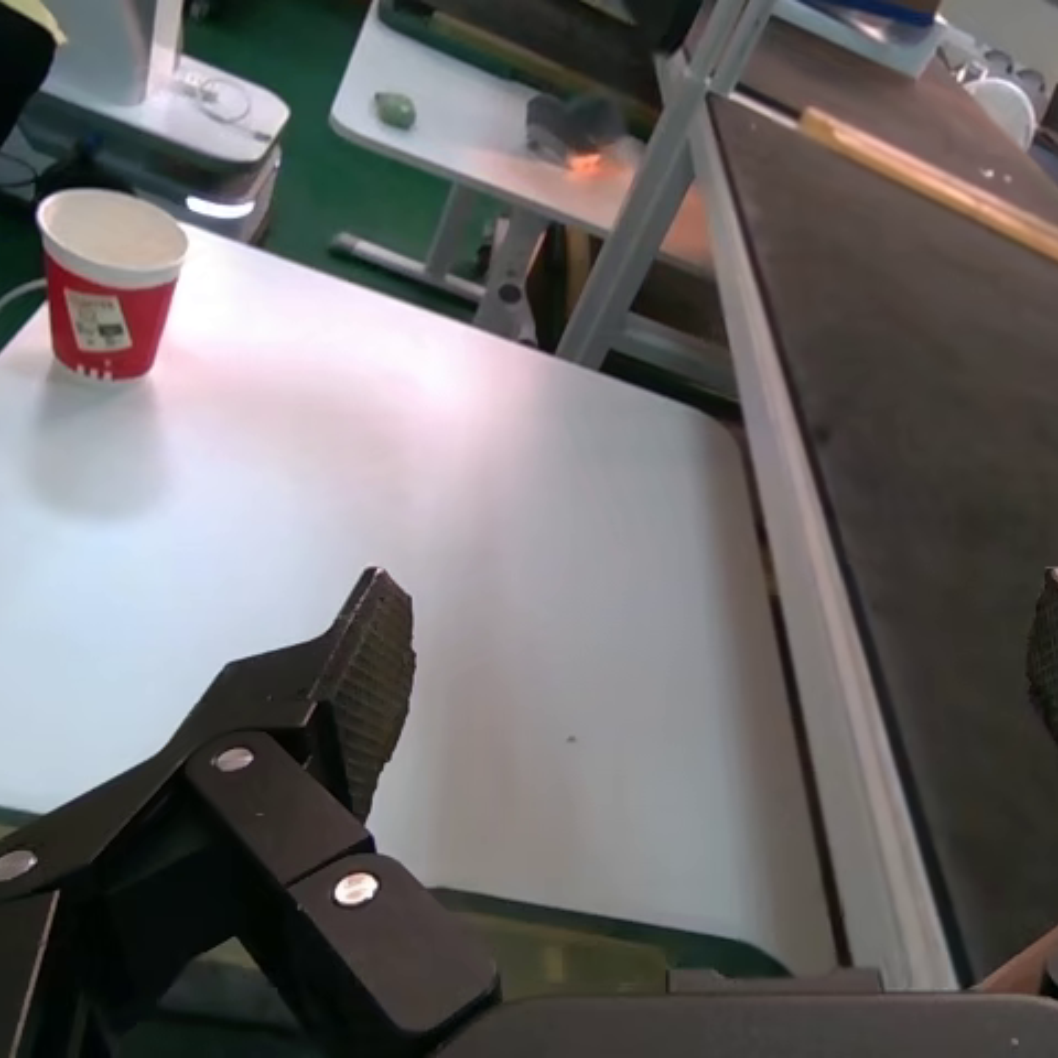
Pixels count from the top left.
Question: Tell me the actual length of the paper cup seen at (x=113, y=236). No need to be exact. Tell me briefly.
Answer: The longest side of the paper cup seen at (x=113, y=236) is approximately 12 cm.

Question: How far off is the paper cup seen at (x=113, y=236) from whoever took this picture? No need to be exact. Tell me briefly.
Answer: Looking through the camera, the paper cup seen at (x=113, y=236) is about 60 cm away.

